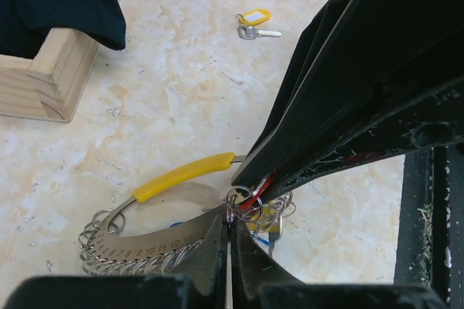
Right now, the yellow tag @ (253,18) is 310 mm from the gripper tips.
